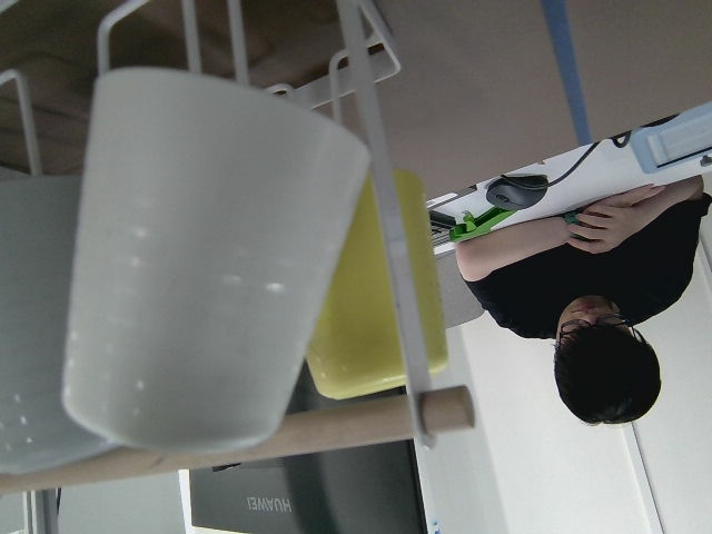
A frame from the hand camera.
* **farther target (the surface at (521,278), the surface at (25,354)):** surface at (521,278)
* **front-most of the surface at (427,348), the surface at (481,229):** surface at (427,348)
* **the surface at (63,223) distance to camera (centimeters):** 14.8
